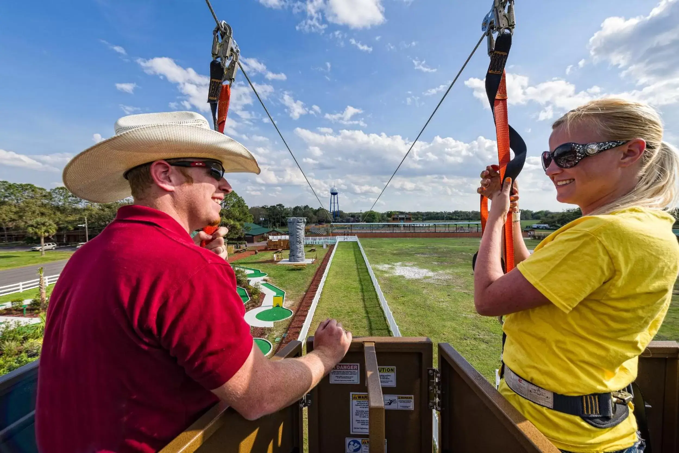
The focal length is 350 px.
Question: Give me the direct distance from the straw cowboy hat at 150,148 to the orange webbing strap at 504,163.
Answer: 65.8 centimetres

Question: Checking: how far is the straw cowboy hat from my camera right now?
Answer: 58.2 centimetres

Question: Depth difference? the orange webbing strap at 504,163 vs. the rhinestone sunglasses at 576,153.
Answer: 15.2 centimetres

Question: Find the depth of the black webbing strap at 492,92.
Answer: 73.3 centimetres

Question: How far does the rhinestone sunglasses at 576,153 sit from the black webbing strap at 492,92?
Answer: 24.7 centimetres

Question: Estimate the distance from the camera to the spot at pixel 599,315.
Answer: 48.9 centimetres

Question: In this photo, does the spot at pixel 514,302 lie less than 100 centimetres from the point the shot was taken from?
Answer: Yes

